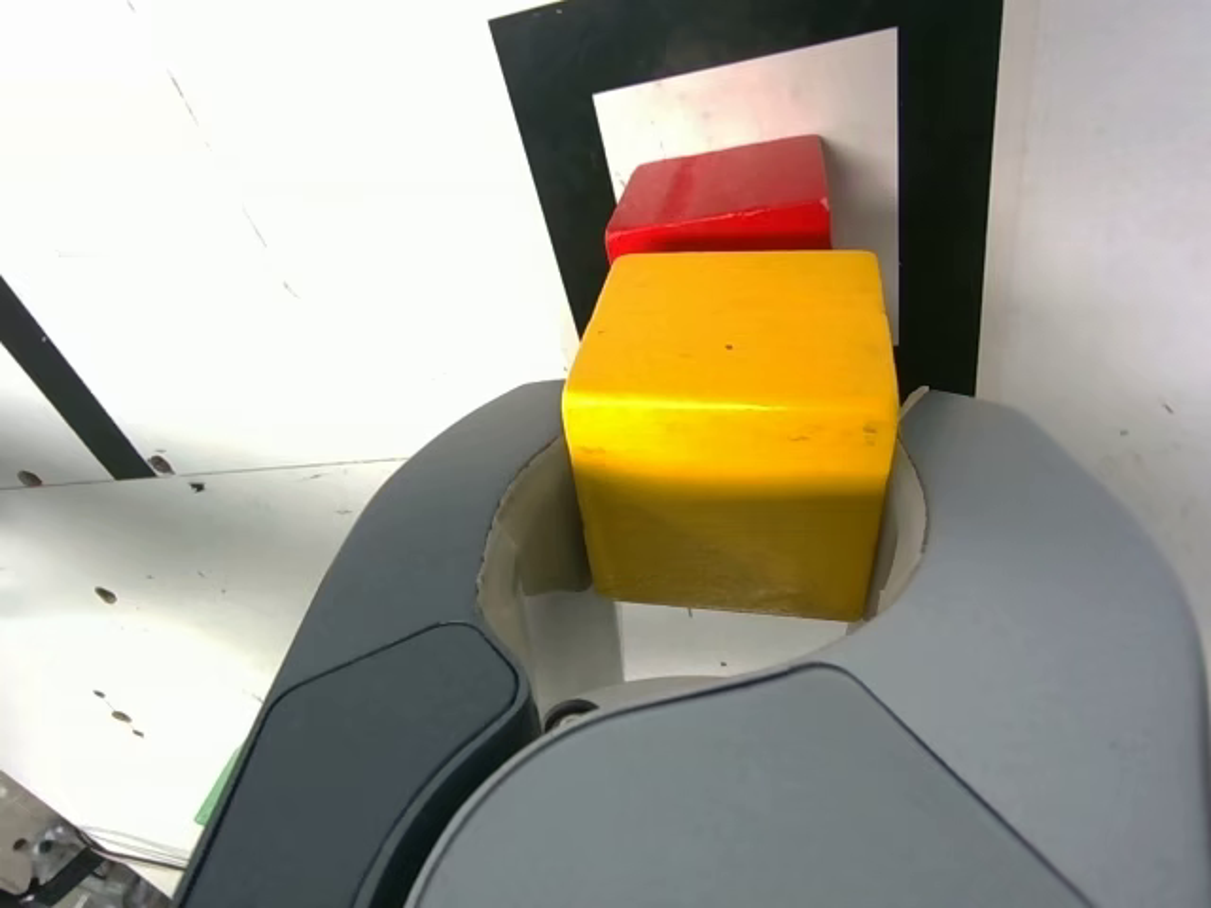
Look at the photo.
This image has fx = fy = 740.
1. Planning a pinch grasp on the yellow cube @ <733, 426>: how wide is it? Use cm. Just the number.
4.1
2. If you stretched a string from the red cube @ <721, 197> straight to the yellow cube @ <733, 426>, how long would it be? Use cm. Just the number.
6.3
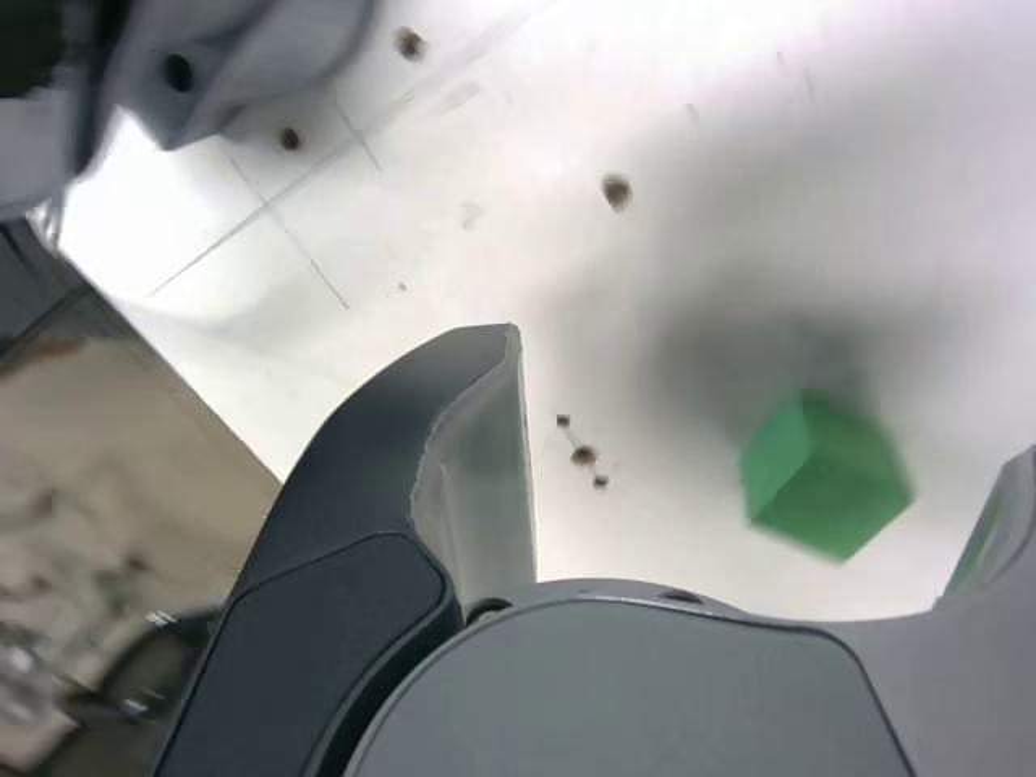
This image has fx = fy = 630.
3. Planning a pinch grasp on the green cube: how wide is it? Use cm. Just the number.
5.8
